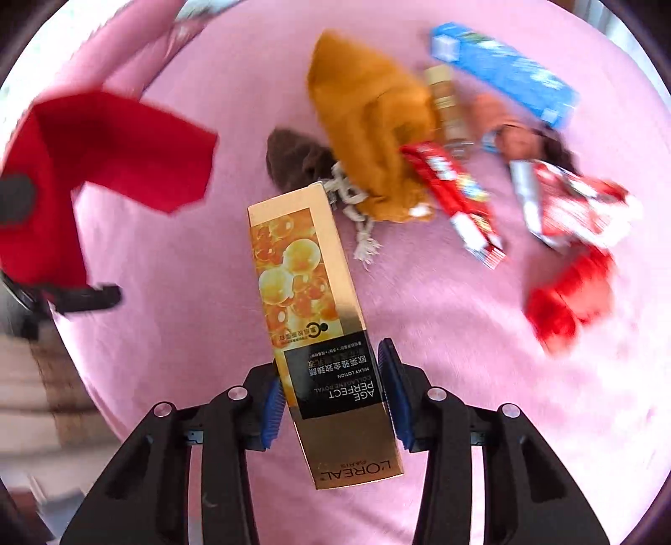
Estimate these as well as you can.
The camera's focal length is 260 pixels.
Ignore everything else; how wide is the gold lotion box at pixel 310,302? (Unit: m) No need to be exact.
0.04 metres

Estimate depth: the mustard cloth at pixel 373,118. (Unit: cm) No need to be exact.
13 centimetres

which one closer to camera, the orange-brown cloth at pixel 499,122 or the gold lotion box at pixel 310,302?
the gold lotion box

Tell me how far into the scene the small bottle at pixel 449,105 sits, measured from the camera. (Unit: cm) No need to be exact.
15 centimetres

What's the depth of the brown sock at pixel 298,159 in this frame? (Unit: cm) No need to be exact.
18 centimetres

